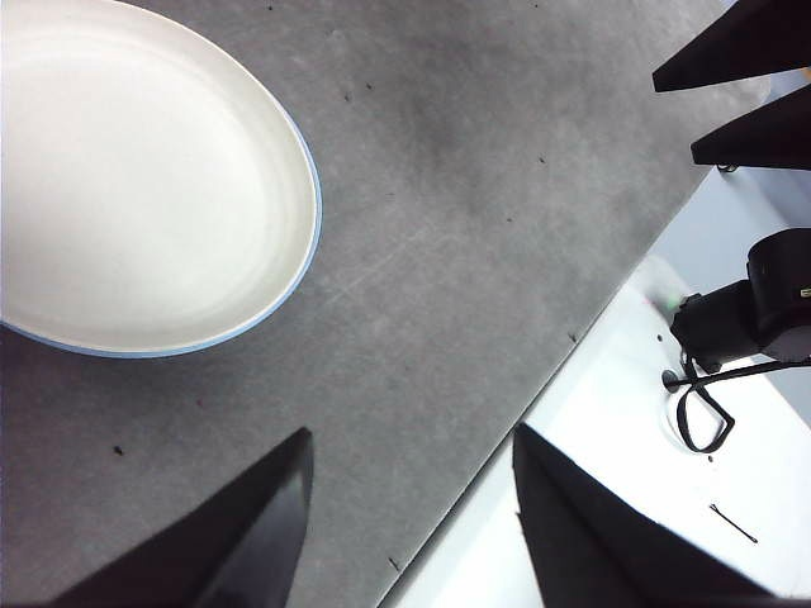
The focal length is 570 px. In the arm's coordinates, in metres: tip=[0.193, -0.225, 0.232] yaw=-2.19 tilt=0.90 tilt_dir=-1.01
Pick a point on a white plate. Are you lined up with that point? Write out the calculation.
White plate: at (138, 179)
Spot straight below the gripper: (241, 528)
Offset right in the picture ≈ -0.081 m
Offset up in the picture ≈ 0.173 m
Picture right, in the arm's axes = (cos(yaw), sin(yaw)) = (cos(-2.19), sin(-2.19)) = (-0.580, -0.814)
Picture up, in the arm's axes = (-sin(yaw), cos(yaw)) = (0.814, -0.580)
Move = offset right × picture right + offset up × picture up = -0.081 × (-0.580, -0.814) + 0.173 × (0.814, -0.580) = (0.188, -0.034) m
New position = tip + move = (0.193, -0.225) + (0.188, -0.034) = (0.381, -0.259) m
Length of the move = √(0.188² + (-0.034)²) = 0.191 m
Lined up (within 0.02 m)? 0.191 ≥ 0.02, so no
